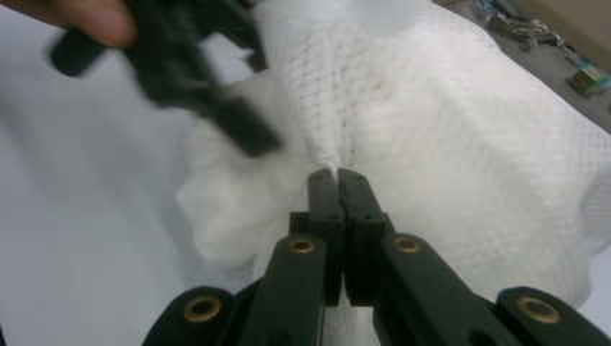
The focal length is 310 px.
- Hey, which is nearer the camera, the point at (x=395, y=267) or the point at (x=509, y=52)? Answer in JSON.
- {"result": "point at (x=395, y=267)"}
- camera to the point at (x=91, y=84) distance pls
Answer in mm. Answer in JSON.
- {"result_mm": 279}
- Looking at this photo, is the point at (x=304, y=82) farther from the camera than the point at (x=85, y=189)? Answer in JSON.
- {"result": false}
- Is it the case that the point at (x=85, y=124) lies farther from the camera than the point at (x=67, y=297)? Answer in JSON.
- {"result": true}
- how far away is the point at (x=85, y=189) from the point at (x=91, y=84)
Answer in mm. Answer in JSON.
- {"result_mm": 106}
